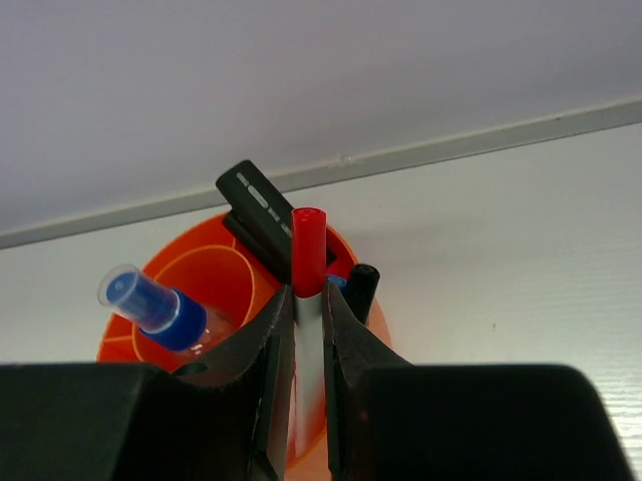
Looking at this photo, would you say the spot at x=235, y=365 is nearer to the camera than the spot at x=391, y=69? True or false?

true

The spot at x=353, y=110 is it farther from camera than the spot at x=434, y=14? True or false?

true

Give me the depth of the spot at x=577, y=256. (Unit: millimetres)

approximately 250 mm

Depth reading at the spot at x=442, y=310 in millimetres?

approximately 261 mm

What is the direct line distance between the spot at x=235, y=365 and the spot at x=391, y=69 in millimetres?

approximately 287 mm

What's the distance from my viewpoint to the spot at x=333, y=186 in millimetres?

approximately 362 mm

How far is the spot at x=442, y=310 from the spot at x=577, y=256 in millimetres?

approximately 91 mm

